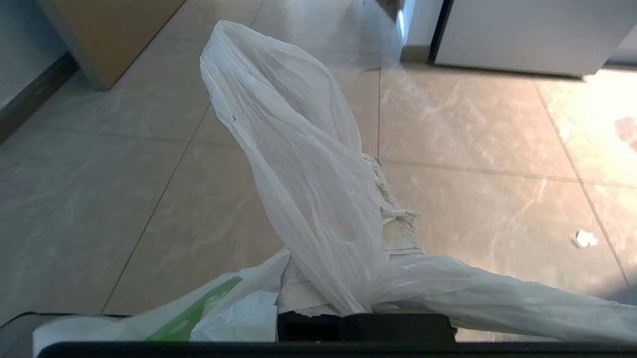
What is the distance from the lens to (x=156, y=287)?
75.2 centimetres

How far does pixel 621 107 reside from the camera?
3.915ft

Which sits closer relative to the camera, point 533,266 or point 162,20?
point 533,266

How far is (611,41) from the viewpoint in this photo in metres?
1.160

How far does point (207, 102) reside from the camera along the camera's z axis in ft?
3.837

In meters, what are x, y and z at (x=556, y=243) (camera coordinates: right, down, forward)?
(0.622, 0.168, 0.834)

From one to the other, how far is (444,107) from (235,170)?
0.772 m

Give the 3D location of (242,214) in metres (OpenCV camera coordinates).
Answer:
(-0.210, 0.094, 0.880)

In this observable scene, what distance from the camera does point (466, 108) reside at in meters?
1.169

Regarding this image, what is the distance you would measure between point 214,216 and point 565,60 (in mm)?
1403

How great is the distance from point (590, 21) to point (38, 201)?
186.0 centimetres

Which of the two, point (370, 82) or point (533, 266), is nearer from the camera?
point (533, 266)

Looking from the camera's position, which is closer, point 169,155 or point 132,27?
point 169,155

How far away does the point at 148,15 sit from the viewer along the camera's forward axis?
4.528 ft

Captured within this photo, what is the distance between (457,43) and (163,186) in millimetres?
1161

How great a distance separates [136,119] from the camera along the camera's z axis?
111.2cm

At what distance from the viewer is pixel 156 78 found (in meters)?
1.263

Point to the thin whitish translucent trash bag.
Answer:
[298, 164]
